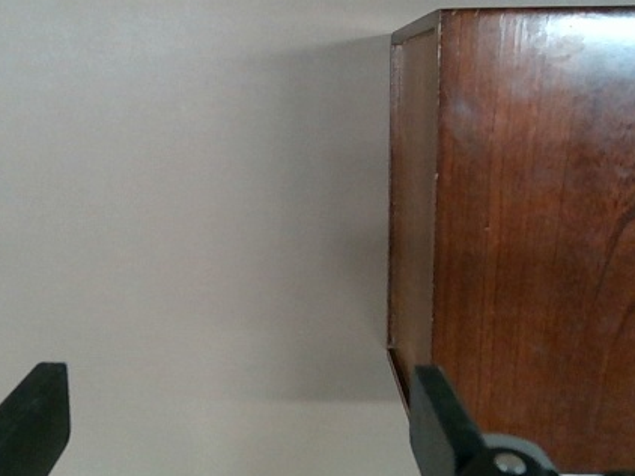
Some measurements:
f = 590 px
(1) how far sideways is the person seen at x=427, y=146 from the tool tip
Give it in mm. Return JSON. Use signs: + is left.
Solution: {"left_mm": null}
